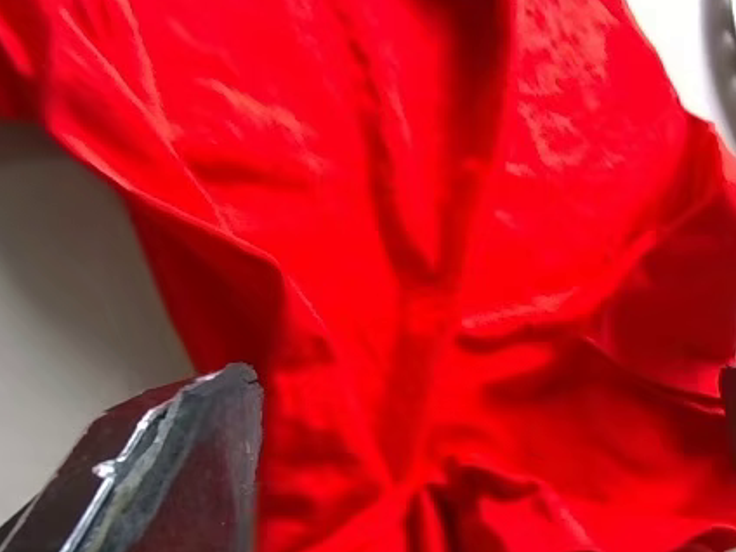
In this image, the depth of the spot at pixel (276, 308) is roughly 17.8 centimeters.
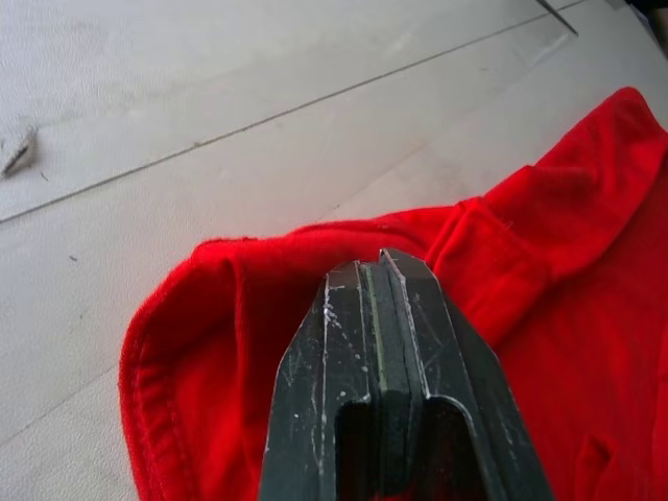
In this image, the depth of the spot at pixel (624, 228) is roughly 21.1 centimeters.
